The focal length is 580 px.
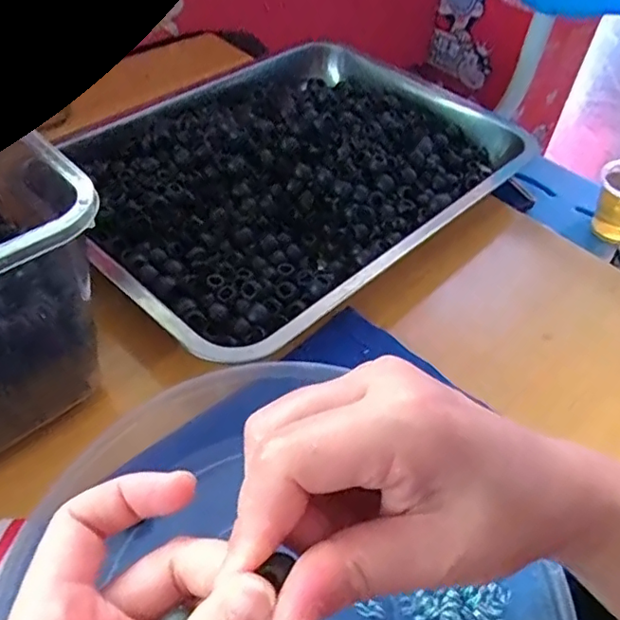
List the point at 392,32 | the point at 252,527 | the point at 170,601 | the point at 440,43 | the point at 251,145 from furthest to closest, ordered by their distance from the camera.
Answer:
the point at 392,32, the point at 440,43, the point at 251,145, the point at 170,601, the point at 252,527

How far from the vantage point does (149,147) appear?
44.4 cm

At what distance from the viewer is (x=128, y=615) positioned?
173mm

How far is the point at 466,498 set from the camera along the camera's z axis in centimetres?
16.4

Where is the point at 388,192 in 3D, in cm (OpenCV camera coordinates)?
(6.0, -8.9, 44.0)

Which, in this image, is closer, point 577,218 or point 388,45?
point 577,218

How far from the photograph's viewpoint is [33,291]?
284 millimetres

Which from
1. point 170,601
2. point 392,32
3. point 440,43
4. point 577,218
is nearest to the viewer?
point 170,601

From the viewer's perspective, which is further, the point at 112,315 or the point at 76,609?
the point at 112,315

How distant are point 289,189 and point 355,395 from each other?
29.8 cm

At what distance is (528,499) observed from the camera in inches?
6.84

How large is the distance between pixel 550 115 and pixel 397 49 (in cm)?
40.1

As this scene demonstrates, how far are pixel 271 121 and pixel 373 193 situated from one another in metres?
0.111

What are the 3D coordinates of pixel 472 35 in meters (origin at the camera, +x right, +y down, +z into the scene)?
(0.340, -0.574, 1.204)

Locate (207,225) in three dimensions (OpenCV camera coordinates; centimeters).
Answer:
(-7.5, -6.2, 42.2)

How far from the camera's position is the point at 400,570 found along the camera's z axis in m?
0.158

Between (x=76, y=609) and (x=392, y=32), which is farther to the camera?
(x=392, y=32)

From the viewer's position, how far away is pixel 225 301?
363 mm

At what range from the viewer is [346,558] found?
15.4 cm

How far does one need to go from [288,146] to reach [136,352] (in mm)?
197

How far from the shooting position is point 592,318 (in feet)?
1.589

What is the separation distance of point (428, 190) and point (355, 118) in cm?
9.0

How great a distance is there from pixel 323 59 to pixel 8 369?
0.510 meters
